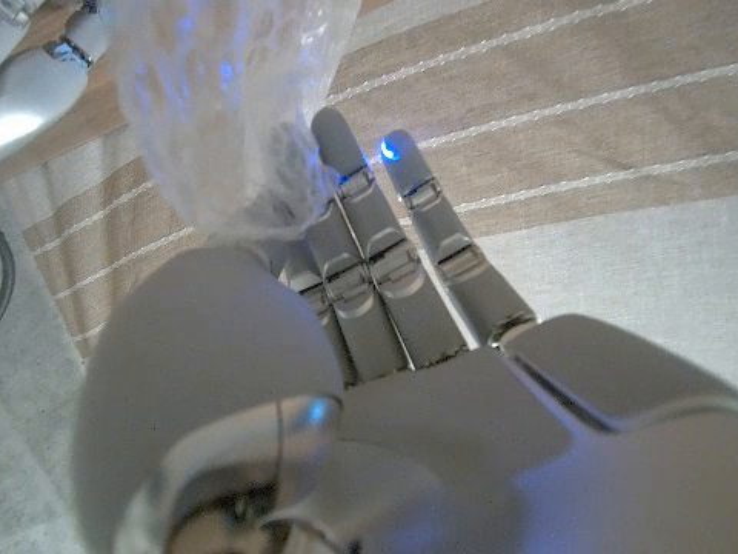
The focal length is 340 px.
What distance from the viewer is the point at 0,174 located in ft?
2.182

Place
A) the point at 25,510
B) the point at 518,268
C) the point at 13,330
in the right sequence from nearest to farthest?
the point at 518,268 < the point at 13,330 < the point at 25,510

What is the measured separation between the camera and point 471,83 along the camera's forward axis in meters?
0.579

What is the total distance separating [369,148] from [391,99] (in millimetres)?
78

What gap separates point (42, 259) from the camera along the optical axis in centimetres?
74.8

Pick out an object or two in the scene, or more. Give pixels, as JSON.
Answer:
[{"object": "wrap", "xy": [232, 108]}]

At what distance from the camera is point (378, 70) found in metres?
0.581

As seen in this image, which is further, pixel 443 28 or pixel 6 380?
pixel 6 380

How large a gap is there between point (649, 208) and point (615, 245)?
6.5cm

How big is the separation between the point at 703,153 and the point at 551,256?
233 millimetres

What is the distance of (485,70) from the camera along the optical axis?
57.2cm

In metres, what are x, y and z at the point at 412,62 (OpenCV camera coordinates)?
(0.066, -0.318, 0.575)

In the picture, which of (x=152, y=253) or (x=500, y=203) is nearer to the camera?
(x=500, y=203)

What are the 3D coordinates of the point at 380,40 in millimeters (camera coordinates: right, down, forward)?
(15, -351, 571)

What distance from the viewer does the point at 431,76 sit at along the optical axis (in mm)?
579

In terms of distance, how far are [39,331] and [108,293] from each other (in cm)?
18.8

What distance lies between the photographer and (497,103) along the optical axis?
584 millimetres

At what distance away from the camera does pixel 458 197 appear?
2.042 ft
